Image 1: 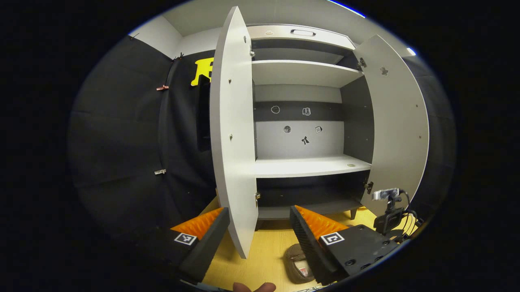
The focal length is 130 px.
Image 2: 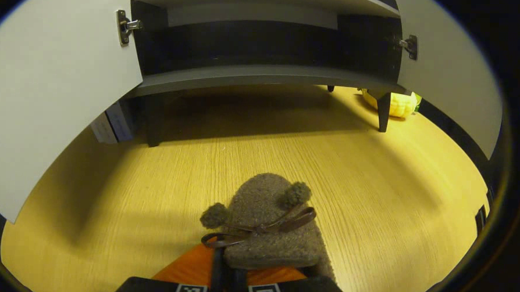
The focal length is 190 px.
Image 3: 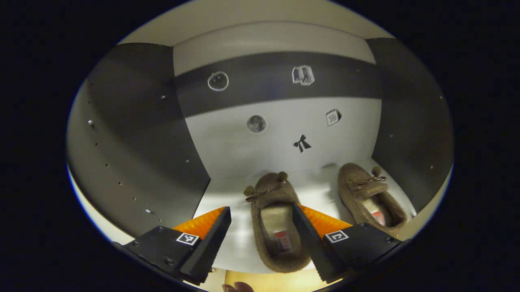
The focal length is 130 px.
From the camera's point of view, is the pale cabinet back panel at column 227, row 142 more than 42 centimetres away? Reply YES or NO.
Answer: NO
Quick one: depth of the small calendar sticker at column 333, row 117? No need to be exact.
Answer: 25 centimetres
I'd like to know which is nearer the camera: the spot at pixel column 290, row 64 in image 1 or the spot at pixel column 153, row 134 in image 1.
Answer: the spot at pixel column 290, row 64 in image 1
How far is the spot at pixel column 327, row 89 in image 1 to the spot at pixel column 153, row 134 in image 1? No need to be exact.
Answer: 116 centimetres
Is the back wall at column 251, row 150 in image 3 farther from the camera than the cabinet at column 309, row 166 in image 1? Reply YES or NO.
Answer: NO
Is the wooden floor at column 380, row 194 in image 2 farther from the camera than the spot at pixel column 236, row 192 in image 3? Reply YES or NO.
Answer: NO
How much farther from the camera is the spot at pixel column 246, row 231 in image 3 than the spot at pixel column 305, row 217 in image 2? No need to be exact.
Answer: 7 centimetres
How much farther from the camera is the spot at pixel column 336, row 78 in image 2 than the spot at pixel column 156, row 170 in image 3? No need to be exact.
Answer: 9 centimetres
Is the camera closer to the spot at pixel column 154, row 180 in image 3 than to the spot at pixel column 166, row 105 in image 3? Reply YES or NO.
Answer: YES
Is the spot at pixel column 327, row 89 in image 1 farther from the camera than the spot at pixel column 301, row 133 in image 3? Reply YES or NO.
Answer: YES
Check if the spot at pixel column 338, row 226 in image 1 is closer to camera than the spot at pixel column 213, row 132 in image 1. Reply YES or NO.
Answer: YES
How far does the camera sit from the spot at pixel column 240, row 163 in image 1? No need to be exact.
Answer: 24 centimetres
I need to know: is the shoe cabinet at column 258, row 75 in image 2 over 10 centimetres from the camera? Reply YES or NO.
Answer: YES
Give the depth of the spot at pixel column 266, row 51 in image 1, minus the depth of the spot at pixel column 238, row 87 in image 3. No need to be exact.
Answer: 26 centimetres
